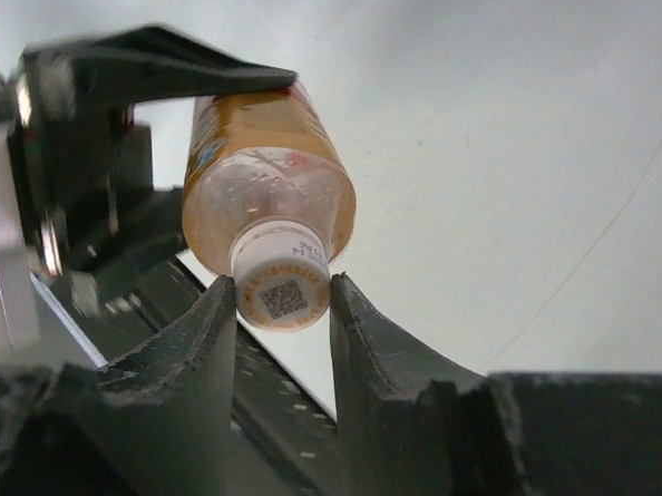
Can you estimate how wide the yellow-labelled bottle actually is? (Unit: inches) Format: JSON
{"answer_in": 2.5}
How wide is the white cap at 276,255 from the gripper's point of view? (Unit: inches) Format: JSON
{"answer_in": 1.1}
For my depth test, please say which of the white cap at 276,255 and the yellow-labelled bottle is the farther object. Format: JSON
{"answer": "yellow-labelled bottle"}
